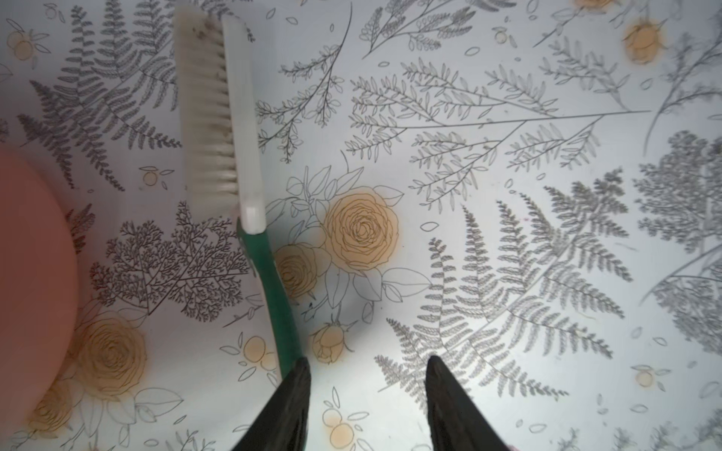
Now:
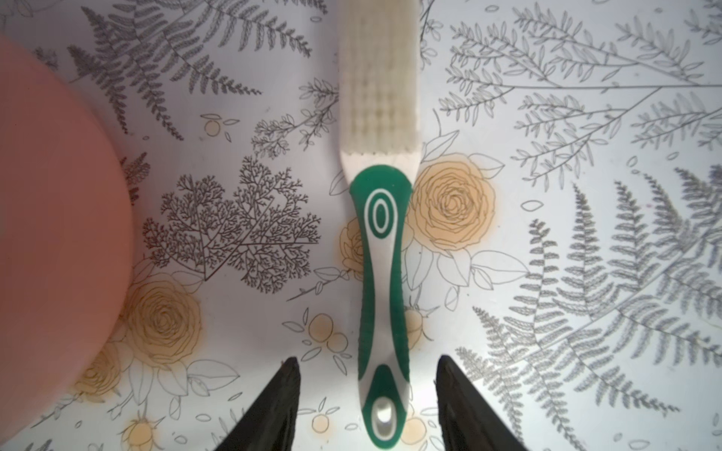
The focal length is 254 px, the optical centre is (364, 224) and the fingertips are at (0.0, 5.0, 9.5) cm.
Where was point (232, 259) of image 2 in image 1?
[172, 294]
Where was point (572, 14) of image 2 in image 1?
[450, 66]
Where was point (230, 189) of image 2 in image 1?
[168, 231]
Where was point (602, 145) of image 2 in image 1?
[483, 171]
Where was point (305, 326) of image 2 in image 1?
[240, 349]
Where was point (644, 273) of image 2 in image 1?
[528, 277]
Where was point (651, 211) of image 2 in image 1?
[528, 224]
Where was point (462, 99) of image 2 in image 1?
[364, 140]
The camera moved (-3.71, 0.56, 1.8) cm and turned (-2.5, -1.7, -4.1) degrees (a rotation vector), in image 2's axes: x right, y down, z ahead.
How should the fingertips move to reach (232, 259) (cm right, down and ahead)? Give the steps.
Match in image 1: (172, 294)
Lens distortion: small
Without the rotation = (172, 294) rotated by (2.5, 1.7, 4.1) degrees = (181, 268)
Disparity in x = 181 - 232 = -51 px
Pixels from centre = 181 - 364 = -183 px
Depth = (focal length * move right - pixels from centre * move ahead) / disparity = (254 * (-3.71) - (-183) * 1.8) / (-51) = (-942.34 - (-329.4)) / (-51) = -612.94 / (-51) = 12.0 cm
Right of the camera = (x - centre x) * depth / focal length = (232 - 364) * 12.0 / 254 = -6.2 cm
Down from the camera = (y - centre y) * depth / focal length = (259 - 224) * 12.0 / 254 = 1.7 cm
From the fingertips = (right, down, depth) - fingertips = (-6.2, 1.7, 12.0) - (0.0, 5.0, 9.5) = (-6.2, -3.3, 2.5) cm
Between the fingers? no
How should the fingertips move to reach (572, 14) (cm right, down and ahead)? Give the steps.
Match in image 1: (450, 66)
Lens distortion: small
Without the rotation = (450, 66) rotated by (2.5, 1.7, 4.1) degrees = (473, 55)
Disparity in x = 473 - 572 = -99 px
Pixels from centre = 473 - 364 = 109 px
Depth = (focal length * move right - pixels from centre * move ahead) / disparity = (254 * (-3.71) - 109 * 1.8) / (-99) = (-942.34 - 196.2) / (-99) = -1138.54 / (-99) = 11.5 cm
Right of the camera ~ 9.4 cm
Down from the camera ~ -8.9 cm
From the fingertips = (right, down, depth) - fingertips = (9.4, -8.9, 11.5) - (0.0, 5.0, 9.5) = (9.4, -13.9, 2.0) cm
Between the fingers? no
